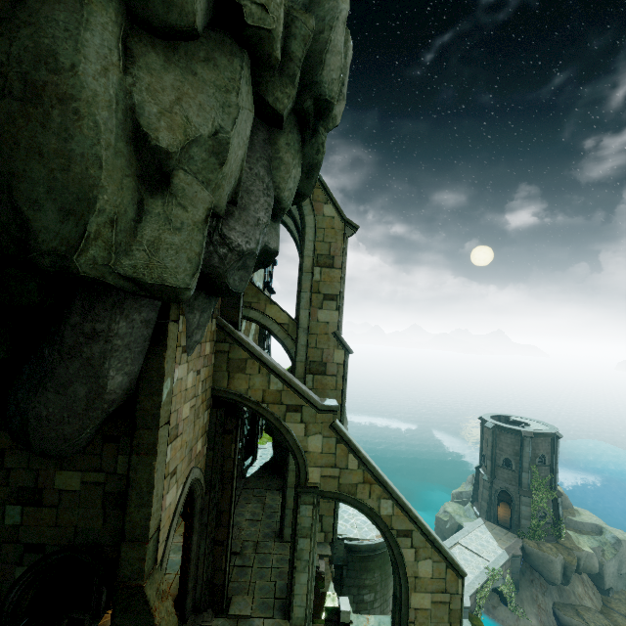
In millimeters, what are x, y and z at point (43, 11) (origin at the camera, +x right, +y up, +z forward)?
(-3945, 4417, 4582)

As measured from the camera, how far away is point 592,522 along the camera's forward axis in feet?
106

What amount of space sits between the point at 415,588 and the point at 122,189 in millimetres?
14900

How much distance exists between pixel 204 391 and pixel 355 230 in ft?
34.4

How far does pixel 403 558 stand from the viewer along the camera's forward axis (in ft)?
36.5

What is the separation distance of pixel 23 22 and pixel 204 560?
14.2 metres

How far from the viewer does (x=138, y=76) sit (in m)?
5.38

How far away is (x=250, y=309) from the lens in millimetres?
15469

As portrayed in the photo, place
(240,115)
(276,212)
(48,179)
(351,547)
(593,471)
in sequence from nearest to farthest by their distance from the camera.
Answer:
1. (48,179)
2. (240,115)
3. (276,212)
4. (351,547)
5. (593,471)

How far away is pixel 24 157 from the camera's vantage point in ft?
16.0

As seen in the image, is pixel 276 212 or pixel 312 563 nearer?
pixel 276 212

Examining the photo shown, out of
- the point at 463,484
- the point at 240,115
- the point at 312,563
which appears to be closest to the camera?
the point at 240,115

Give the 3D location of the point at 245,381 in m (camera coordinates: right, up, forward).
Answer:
(-2.38, -2.45, 11.12)

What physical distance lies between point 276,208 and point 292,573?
40.4 ft

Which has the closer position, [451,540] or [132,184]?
[132,184]

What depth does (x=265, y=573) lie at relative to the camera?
42.5 ft

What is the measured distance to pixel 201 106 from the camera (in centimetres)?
611

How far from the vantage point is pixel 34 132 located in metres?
4.79

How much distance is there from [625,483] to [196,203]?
98116 millimetres

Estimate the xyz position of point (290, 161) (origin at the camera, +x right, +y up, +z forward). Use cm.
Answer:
(-62, 429, 888)

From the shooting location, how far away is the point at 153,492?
22.8 ft

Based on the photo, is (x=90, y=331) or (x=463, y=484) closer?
(x=90, y=331)

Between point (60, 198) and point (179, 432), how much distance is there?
5889 millimetres
